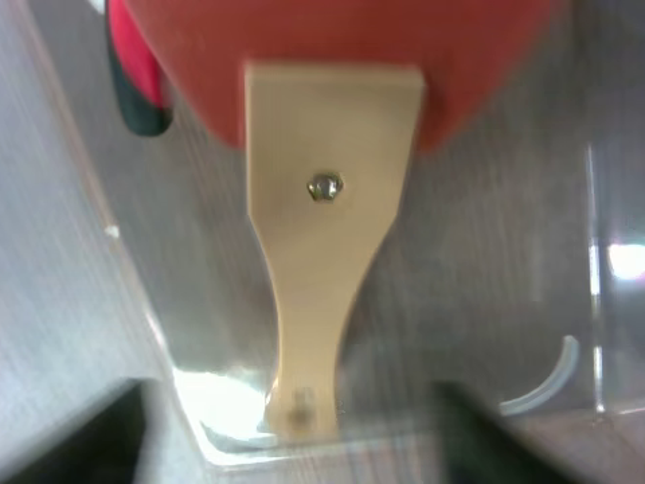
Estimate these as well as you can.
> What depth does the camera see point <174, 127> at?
14.4 centimetres
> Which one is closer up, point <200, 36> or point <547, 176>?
point <200, 36>
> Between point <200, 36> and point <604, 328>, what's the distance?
16.5 centimetres
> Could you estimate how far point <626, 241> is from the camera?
15.2 centimetres
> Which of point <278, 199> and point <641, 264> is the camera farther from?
point <641, 264>
